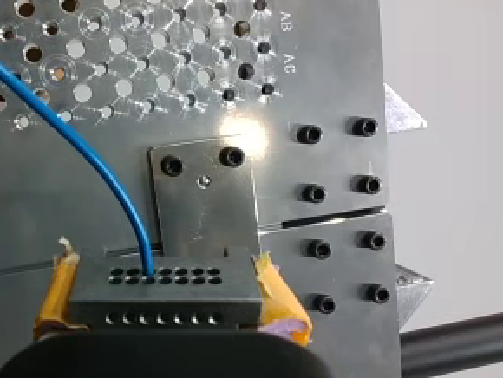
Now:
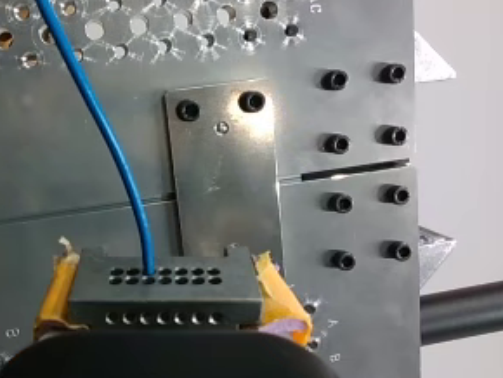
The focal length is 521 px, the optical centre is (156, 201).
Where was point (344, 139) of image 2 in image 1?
[320, 189]
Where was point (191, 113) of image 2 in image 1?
[175, 168]
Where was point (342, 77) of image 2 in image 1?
[316, 132]
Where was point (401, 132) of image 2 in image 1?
[375, 181]
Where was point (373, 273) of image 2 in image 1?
[353, 315]
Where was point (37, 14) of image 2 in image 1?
[28, 79]
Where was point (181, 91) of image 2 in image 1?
[164, 147]
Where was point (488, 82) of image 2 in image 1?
[458, 129]
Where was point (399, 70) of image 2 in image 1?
[371, 124]
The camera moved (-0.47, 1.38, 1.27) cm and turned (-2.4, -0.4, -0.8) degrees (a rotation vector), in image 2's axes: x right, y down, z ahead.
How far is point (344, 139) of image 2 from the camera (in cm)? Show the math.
Match in image 1: (320, 189)
Lens distortion: small
Without the rotation = (320, 189) rotated by (2.4, 0.4, 0.8) degrees = (325, 169)
Disparity in y = 169 - 139 = 30 px
Pixels from centre = 169 - 201 = -32 px
Depth = (focal length * move down - pixels from centre * move ahead) / disparity = (521 * 1.38 - (-32) * 1.27) / 30 = (718.98 - (-40.64)) / 30 = 759.62 / 30 = 25.3 cm
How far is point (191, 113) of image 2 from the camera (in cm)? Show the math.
Match in image 1: (175, 168)
Lens distortion: small
Without the rotation = (175, 168) rotated by (2.4, 0.4, 0.8) degrees = (179, 146)
Disparity in y = 146 - 113 = 33 px
Pixels from centre = 146 - 201 = -55 px
Depth = (focal length * move down - pixels from centre * move ahead) / disparity = (521 * 1.38 - (-55) * 1.27) / 33 = (718.98 - (-69.85)) / 33 = 788.83 / 33 = 23.9 cm
